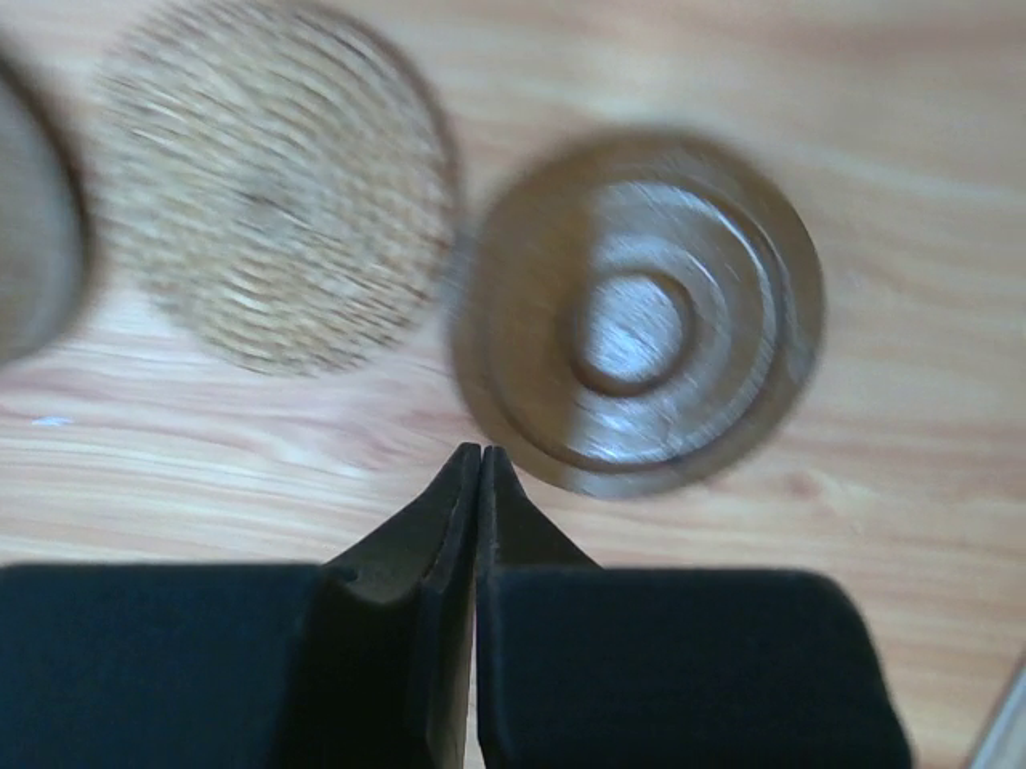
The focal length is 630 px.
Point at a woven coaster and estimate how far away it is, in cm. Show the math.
Pixel: (279, 175)
Edge pixels: (103, 188), (454, 188)
Size in pixels = 454 − 103 = 351 px
True size ≈ 10.4 cm
Depth = focal length × true size ÷ size in pixels = 630 × 10.4 ÷ 351 = 18.7 cm
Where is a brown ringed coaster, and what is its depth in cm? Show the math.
Pixel: (638, 321)
Edge pixels: (596, 494), (685, 136)
Size in pixels = √((685 − 596)² + (494 − 136)²) = 369 px
True size ≈ 11.1 cm
Depth = focal length × true size ÷ size in pixels = 630 × 11.1 ÷ 369 = 19.0 cm
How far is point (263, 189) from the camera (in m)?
0.18
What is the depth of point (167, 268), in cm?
18.9
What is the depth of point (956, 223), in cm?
17.1
